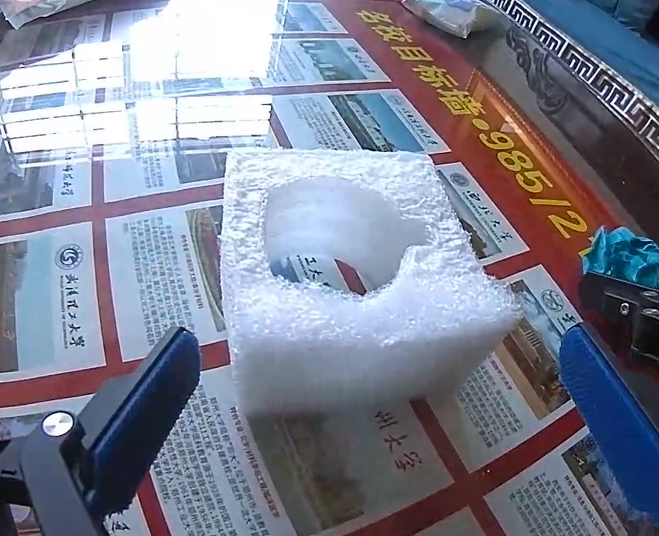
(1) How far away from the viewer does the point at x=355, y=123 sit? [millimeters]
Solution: It's 264 mm away.
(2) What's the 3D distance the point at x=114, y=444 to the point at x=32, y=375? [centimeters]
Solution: Approximately 9.8 cm.
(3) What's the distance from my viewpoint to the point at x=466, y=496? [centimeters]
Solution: 14.3 cm from the camera.
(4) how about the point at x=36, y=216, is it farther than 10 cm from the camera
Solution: Yes
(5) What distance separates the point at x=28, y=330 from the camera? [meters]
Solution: About 0.149 m.
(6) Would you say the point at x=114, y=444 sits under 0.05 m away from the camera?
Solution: No
